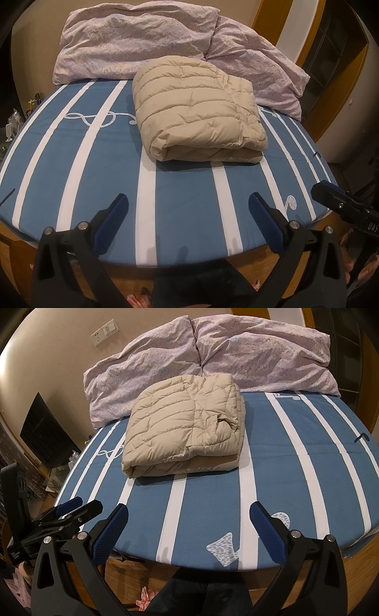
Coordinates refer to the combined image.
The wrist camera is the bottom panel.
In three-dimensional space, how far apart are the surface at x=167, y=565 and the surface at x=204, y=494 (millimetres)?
~141 millimetres

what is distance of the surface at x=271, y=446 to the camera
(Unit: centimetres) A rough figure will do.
It's about 27 centimetres away.

